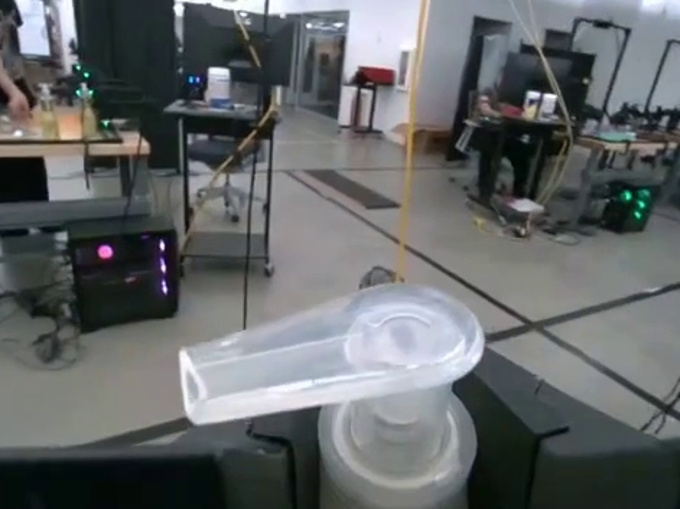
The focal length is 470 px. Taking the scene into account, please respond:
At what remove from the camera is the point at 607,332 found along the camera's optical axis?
2.782 meters

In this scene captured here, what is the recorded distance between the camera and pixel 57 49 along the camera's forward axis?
3676 millimetres

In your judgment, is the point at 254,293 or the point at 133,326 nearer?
the point at 133,326

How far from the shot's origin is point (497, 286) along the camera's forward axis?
125.44 inches

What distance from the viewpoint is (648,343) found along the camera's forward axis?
106.91 inches

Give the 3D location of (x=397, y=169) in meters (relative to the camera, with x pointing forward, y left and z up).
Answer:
(5.619, -0.686, 1.016)

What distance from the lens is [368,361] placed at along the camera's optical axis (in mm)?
71

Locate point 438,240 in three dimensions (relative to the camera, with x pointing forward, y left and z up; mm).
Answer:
(3846, -800, 117)

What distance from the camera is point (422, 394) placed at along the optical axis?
7.3 centimetres

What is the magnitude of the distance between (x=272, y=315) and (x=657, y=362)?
2099 millimetres

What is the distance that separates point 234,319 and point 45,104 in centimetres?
136.8

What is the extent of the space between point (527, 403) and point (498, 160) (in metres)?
5.008

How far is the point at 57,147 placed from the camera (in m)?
2.025

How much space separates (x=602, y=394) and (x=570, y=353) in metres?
0.325

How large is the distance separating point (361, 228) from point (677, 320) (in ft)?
7.344

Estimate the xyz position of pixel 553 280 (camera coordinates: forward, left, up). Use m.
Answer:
(3.352, -1.522, -0.186)

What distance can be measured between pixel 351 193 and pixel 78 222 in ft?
9.438

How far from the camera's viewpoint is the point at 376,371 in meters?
0.070

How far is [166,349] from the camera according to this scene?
2.123 m

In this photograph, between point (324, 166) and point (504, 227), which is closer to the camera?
point (504, 227)

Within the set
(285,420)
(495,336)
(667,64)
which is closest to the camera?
(285,420)

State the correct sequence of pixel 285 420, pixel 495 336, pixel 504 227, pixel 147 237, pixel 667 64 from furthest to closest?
pixel 667 64 → pixel 504 227 → pixel 495 336 → pixel 147 237 → pixel 285 420

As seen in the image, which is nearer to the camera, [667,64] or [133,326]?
[133,326]
